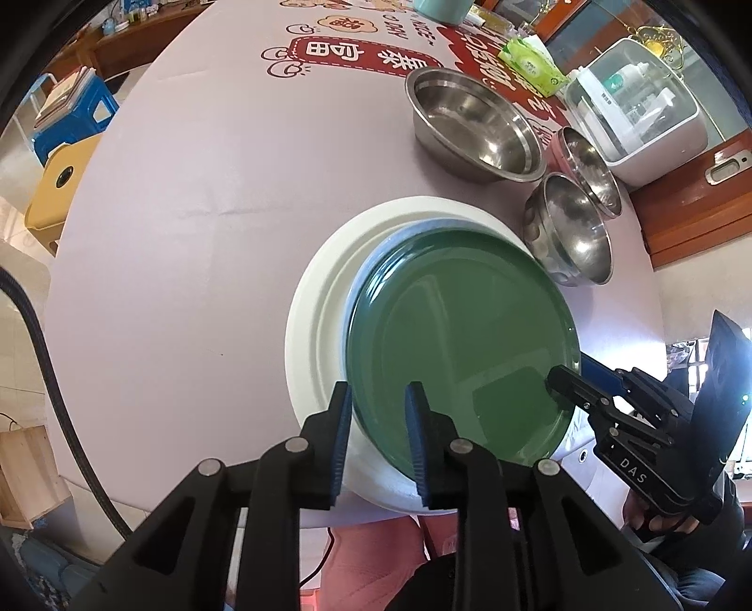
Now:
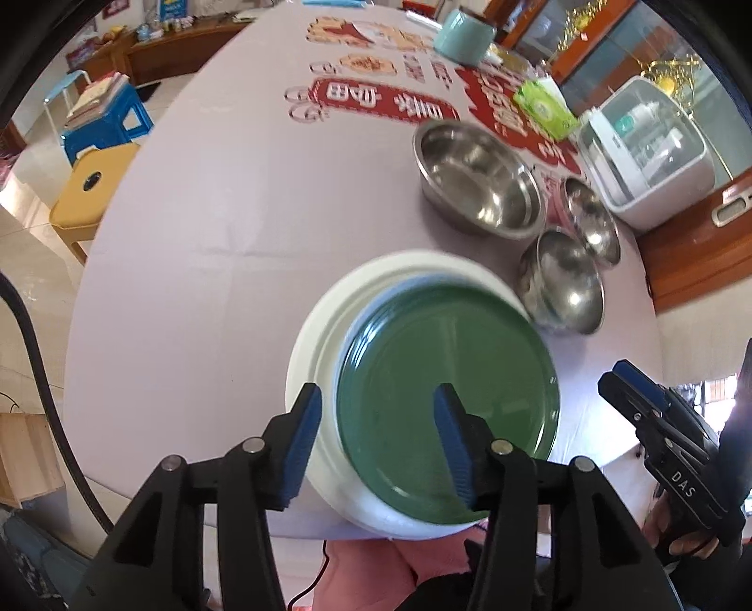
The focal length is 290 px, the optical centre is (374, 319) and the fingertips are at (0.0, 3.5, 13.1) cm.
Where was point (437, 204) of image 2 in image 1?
[434, 149]
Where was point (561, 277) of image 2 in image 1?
[567, 225]
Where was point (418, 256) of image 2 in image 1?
[420, 202]
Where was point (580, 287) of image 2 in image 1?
[587, 235]
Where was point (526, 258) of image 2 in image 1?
[532, 205]
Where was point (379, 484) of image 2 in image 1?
[400, 457]
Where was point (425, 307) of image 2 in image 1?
[434, 255]
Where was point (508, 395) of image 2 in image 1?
[528, 346]
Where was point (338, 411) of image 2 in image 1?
[348, 378]
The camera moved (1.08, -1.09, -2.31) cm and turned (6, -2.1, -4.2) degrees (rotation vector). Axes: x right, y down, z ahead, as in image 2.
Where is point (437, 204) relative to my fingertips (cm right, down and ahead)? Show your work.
Same point in image 1: (434, 149)
Lens distortion: too large to triangulate
Depth by eye ≈ 24.0 cm
Right of the camera ≈ 5.6 cm
Down from the camera ≈ -10.3 cm
From the fingertips = (right, down, depth) - fingertips = (5.6, -10.3, 24.0) - (0.0, 3.5, 13.1) = (5.6, -13.8, 10.9) cm
Between the fingers? no
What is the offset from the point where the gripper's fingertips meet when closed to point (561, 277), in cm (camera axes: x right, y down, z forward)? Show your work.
Same point in image 1: (567, 225)
Lens distortion: too large to triangulate
Depth by eye ≈ 24.2 cm
Right of the camera ≈ 18.5 cm
Down from the camera ≈ -4.2 cm
From the fingertips = (right, down, depth) - fingertips = (18.5, -4.2, 24.2) - (0.0, 3.5, 13.1) = (18.5, -7.7, 11.1) cm
Between the fingers? no
